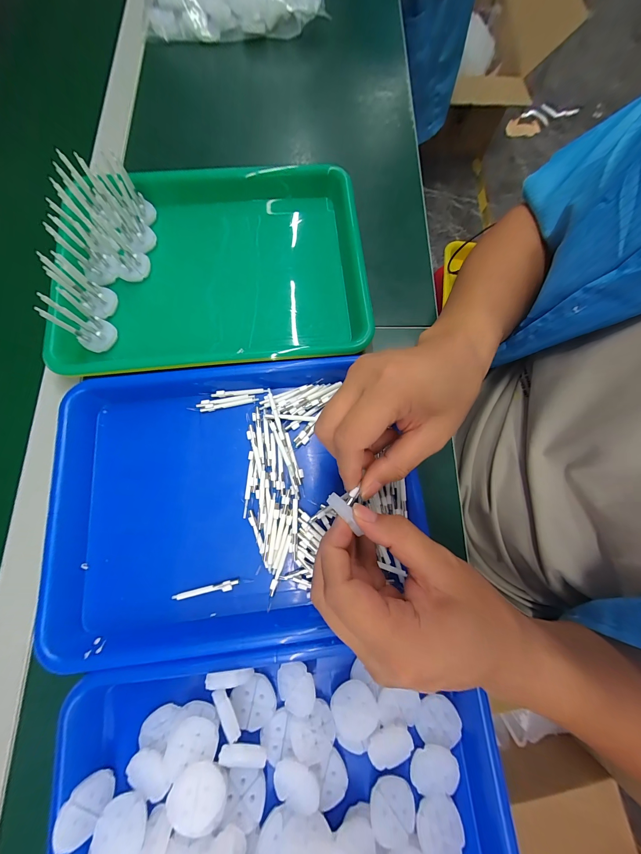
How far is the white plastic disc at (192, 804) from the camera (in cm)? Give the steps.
Opposite edges: (195, 762), (195, 839)
Physical size ≈ 5.5 cm
Size in pixels = 839 - 762 = 77 px
Focal length ≈ 290 px
Depth = focal length × physical size / size in pixels = 290 × 5.5 / 77 = 20.7 cm
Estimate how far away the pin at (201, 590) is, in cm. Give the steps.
Opposite edges: (171, 599), (239, 581)
Physical size ≈ 6.4 cm
Size in pixels = √((239 - 171)² + (599 - 581)²) = 70 px
Depth = focal length × physical size / size in pixels = 290 × 6.4 / 70 = 26.5 cm
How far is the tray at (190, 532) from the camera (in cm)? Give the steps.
Opposite edges: (35, 635), (333, 635)
Physical size ≈ 28.3 cm
Size in pixels = 333 - 35 = 298 px
Depth = focal length × physical size / size in pixels = 290 × 28.3 / 298 = 27.5 cm
